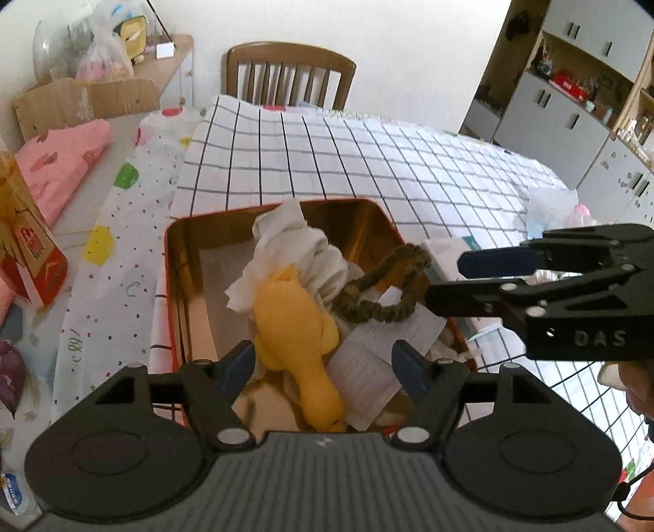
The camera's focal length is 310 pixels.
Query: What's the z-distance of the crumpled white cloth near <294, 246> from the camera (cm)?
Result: 21.4 cm
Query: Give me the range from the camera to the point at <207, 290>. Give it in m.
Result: 0.248 m
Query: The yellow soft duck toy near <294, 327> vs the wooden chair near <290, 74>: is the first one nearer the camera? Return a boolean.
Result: true
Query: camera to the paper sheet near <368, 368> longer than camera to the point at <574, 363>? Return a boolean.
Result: false
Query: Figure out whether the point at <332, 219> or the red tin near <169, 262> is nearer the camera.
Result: the red tin near <169, 262>
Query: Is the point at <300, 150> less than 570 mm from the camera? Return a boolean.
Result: true
